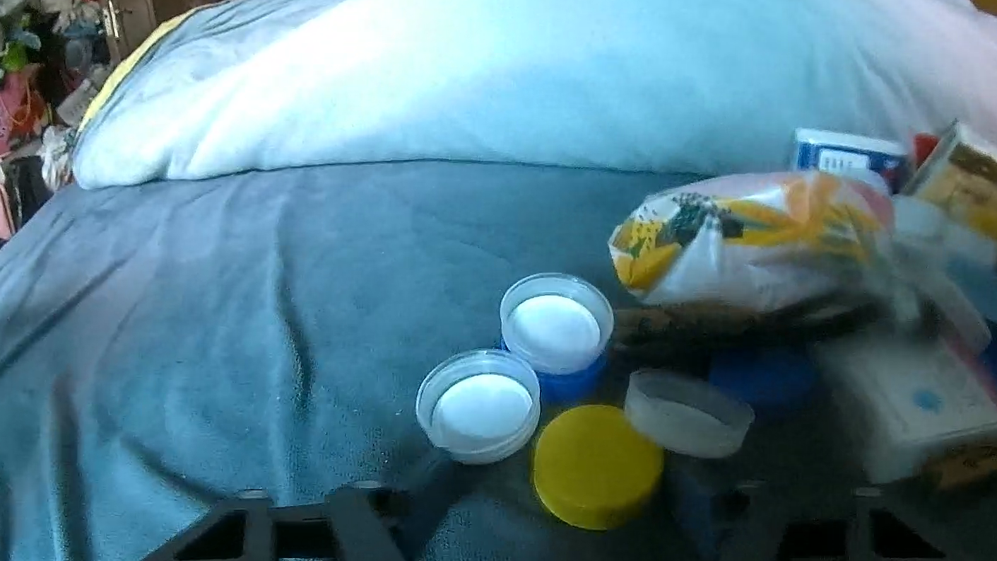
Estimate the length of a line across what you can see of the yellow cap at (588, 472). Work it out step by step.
True size ≈ 3.4 cm
Edges: (550, 512), (633, 428)
Size in pixels = √((633 - 550)² + (512 - 428)²) = 118 px
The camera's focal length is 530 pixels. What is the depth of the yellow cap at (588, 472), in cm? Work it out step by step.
Distance from the camera = focal length × true size / size in pixels = 530 × 3.4 / 118 = 15.3 cm
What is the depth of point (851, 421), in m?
0.160
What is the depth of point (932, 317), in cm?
17.0
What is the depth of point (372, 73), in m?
0.363
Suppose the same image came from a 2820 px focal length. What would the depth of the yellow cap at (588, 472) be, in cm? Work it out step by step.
Distance from the camera = focal length × true size / size in pixels = 2820 × 3.4 / 118 = 81.3 cm
